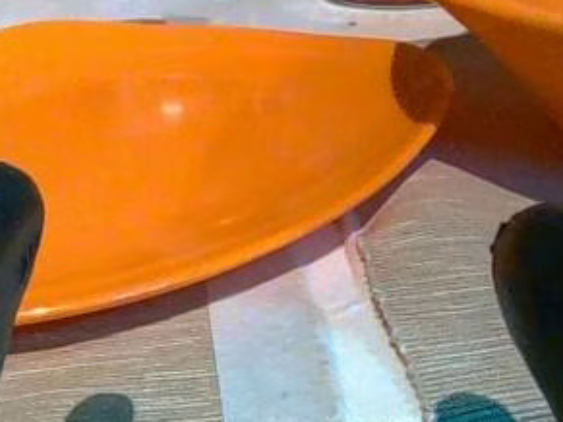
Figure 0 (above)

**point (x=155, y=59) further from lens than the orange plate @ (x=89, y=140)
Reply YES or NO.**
YES

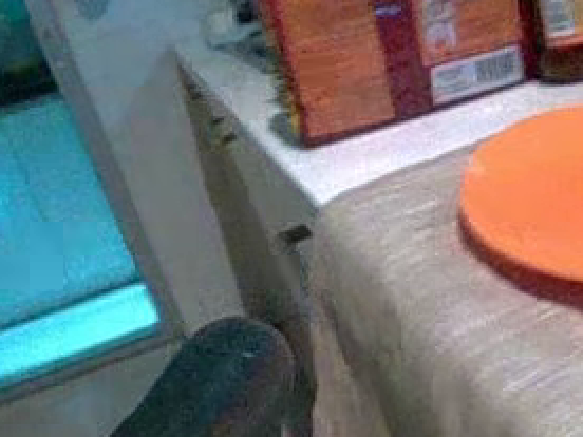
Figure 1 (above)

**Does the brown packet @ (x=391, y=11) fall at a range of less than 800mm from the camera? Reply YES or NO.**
YES

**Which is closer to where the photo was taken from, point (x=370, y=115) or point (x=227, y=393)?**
point (x=227, y=393)

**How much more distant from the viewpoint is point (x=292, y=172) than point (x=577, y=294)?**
296mm

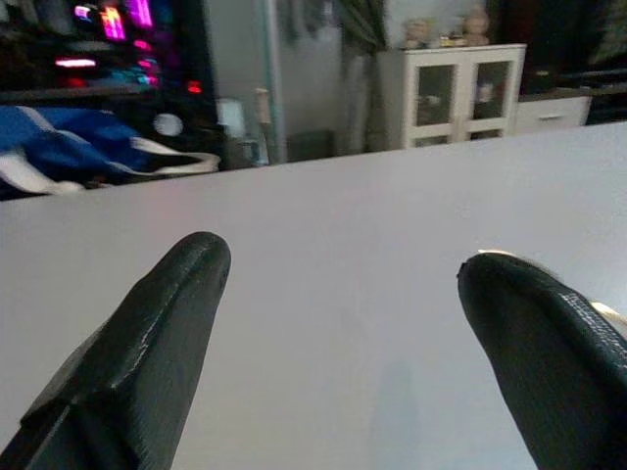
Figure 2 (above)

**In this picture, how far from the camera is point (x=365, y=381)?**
235mm

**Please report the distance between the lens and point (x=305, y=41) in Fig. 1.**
585mm

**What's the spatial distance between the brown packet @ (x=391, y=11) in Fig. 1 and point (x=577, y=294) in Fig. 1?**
345mm

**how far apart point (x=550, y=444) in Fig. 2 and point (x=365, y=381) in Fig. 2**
170mm

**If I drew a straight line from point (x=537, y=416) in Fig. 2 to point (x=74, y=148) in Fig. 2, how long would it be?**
820mm

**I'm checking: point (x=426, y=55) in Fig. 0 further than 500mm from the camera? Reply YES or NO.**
NO

